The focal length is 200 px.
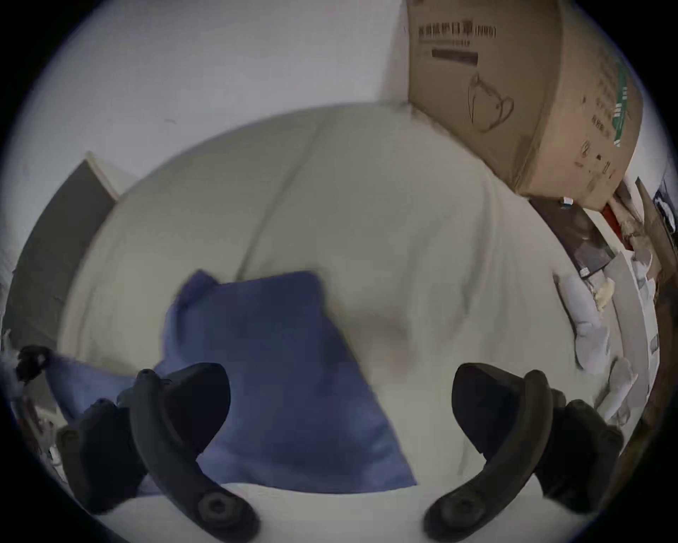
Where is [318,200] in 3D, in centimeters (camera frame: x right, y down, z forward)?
(-2.5, -8.8, 23.8)

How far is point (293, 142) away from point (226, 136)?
0.368 metres

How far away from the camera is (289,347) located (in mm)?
145

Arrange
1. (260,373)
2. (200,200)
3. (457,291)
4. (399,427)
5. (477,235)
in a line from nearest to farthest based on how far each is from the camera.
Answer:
(399,427), (260,373), (457,291), (477,235), (200,200)

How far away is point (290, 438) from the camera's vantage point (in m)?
0.108

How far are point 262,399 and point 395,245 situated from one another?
17.9 centimetres

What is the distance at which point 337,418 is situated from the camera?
0.376 feet

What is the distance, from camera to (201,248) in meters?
0.221

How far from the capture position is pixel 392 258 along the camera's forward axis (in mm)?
184

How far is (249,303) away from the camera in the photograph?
167 mm

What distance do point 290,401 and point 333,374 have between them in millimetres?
38

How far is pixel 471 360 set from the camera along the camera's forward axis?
0.127 meters

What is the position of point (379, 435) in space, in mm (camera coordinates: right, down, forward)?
(28, 112, 106)

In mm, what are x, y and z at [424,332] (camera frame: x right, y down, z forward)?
(67, 48, 145)

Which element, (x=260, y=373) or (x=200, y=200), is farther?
(x=200, y=200)

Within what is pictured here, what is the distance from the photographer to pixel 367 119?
0.405 metres

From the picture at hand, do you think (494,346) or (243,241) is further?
(243,241)

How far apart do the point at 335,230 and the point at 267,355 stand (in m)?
0.137

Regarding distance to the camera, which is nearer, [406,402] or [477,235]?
[406,402]

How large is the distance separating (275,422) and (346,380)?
0.063 meters

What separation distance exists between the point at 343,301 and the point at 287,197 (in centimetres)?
16.6

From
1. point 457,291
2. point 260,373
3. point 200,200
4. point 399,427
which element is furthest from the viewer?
point 200,200

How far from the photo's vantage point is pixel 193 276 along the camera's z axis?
192 millimetres
